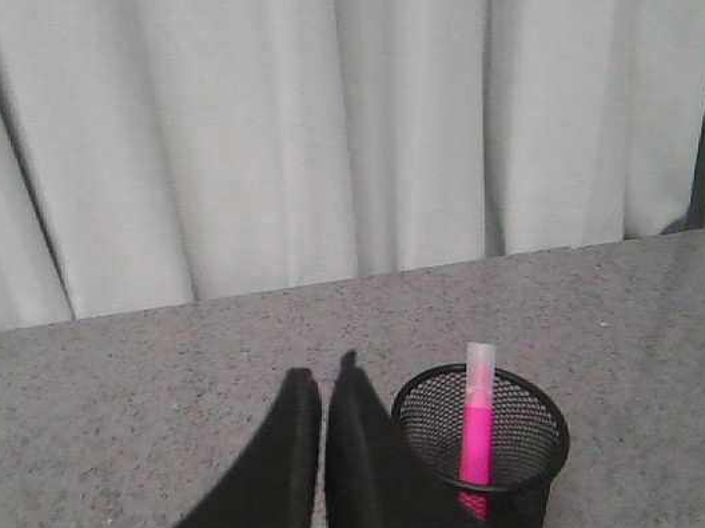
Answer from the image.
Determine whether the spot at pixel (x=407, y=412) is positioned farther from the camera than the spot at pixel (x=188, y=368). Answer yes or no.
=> no
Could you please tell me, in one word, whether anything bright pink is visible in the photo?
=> Yes
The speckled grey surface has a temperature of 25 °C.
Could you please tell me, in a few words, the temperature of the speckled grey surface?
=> It is 25 °C.
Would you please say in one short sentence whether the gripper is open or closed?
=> The gripper looks nearly closed, with only a narrow gap between its fingertips.
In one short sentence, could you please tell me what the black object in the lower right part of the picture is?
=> It is a round, black mesh cup.
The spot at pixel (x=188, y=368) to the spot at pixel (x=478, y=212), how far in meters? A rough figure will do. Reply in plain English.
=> Looks like 0.31 metres.
